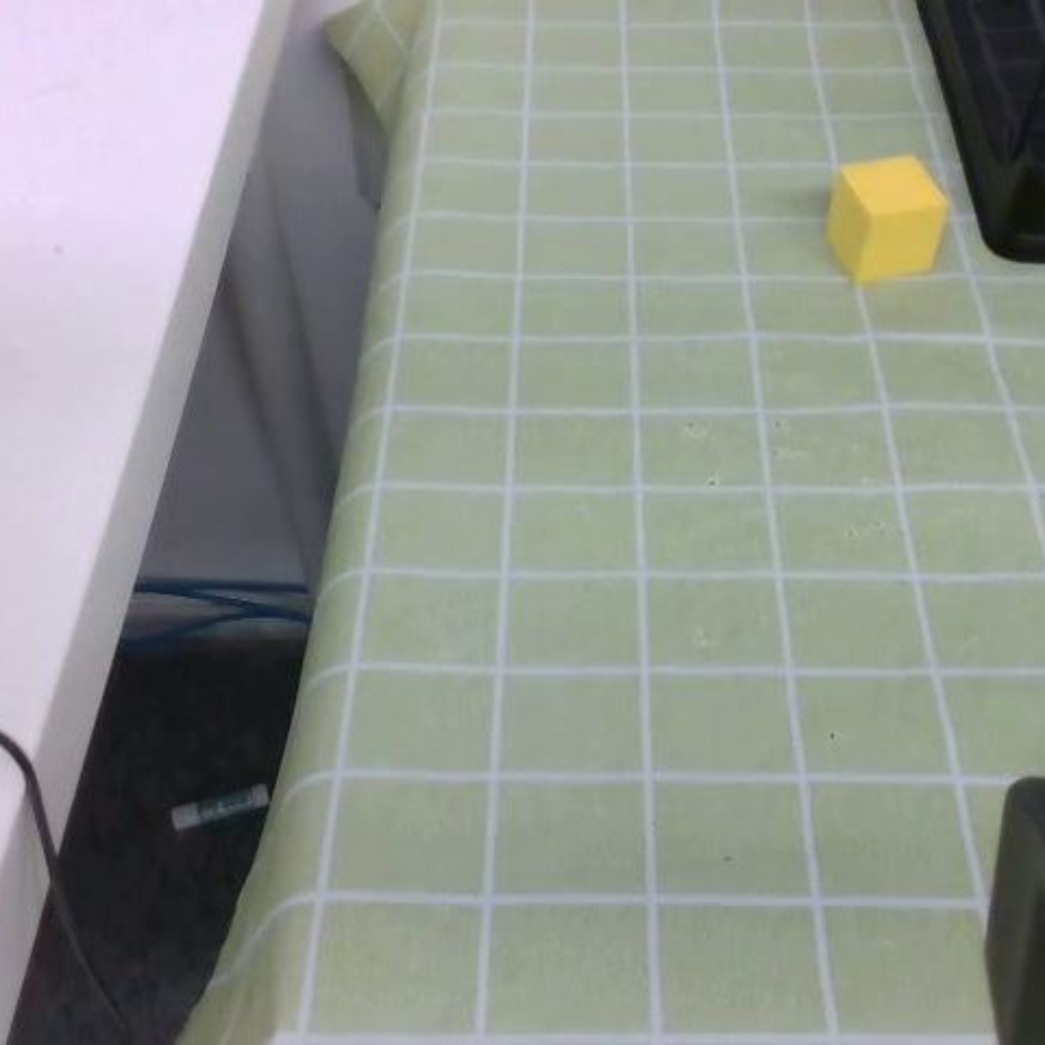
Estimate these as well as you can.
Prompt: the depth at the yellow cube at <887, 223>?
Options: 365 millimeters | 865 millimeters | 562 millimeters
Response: 562 millimeters

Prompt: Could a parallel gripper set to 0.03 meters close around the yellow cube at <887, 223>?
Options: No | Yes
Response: No

